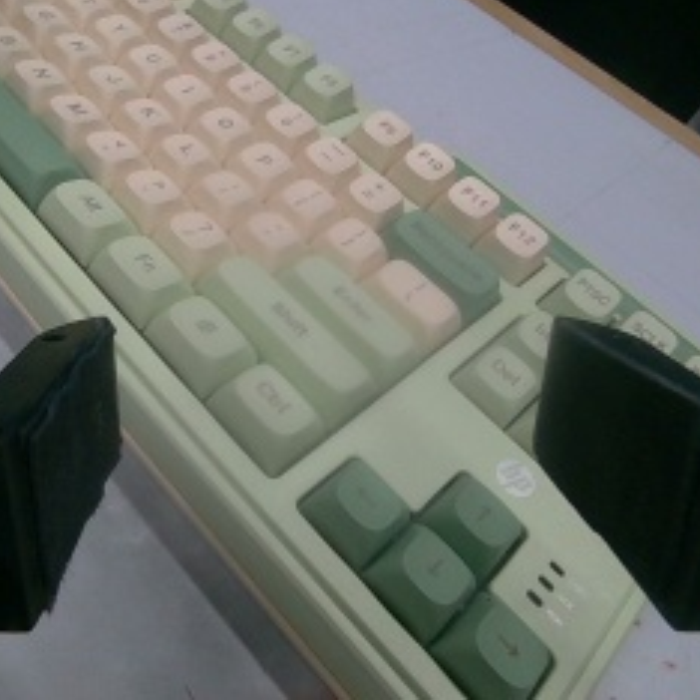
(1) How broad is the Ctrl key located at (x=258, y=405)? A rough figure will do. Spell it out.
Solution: twenty-two millimetres
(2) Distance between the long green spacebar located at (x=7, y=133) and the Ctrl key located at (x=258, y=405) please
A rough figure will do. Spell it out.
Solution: one hundred four millimetres
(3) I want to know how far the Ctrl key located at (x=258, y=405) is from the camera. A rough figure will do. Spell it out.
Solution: one hundred forty-three millimetres
